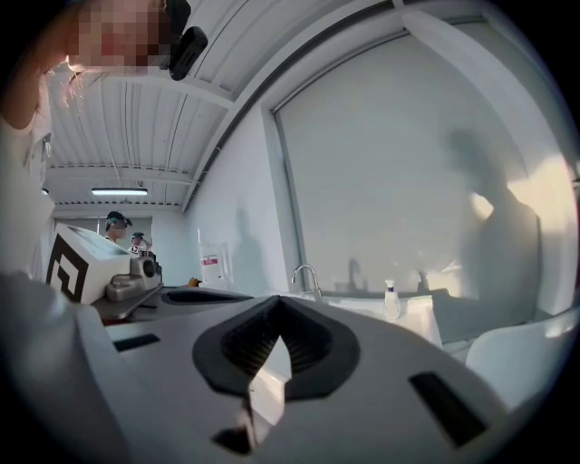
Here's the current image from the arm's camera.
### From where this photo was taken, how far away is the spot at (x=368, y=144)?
0.653 m

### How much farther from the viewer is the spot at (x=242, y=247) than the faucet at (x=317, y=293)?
0.651 m

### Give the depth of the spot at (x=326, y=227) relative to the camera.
0.854 m

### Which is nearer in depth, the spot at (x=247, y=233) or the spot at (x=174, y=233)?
the spot at (x=247, y=233)

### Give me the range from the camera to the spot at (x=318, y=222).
0.896 m

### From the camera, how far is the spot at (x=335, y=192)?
0.809 m

